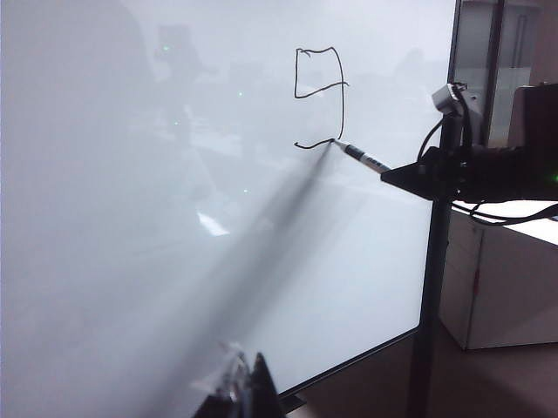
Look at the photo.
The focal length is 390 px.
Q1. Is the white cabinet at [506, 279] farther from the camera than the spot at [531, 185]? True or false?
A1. True

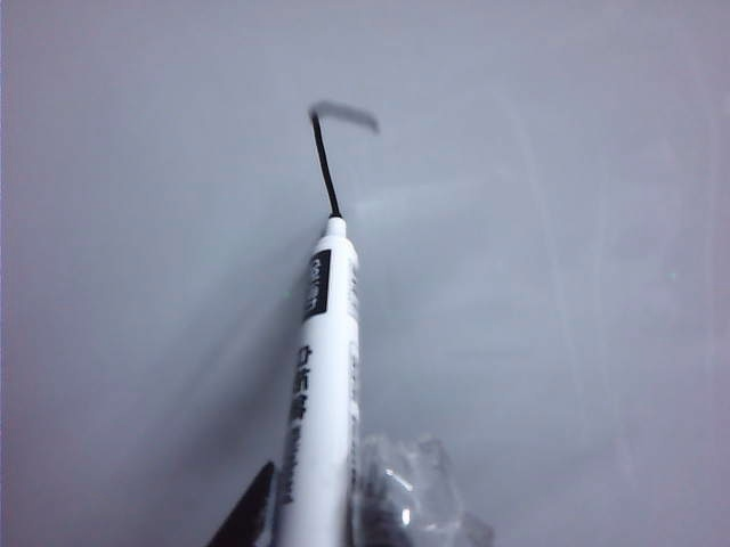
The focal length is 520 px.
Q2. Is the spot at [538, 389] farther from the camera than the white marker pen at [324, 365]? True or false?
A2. True

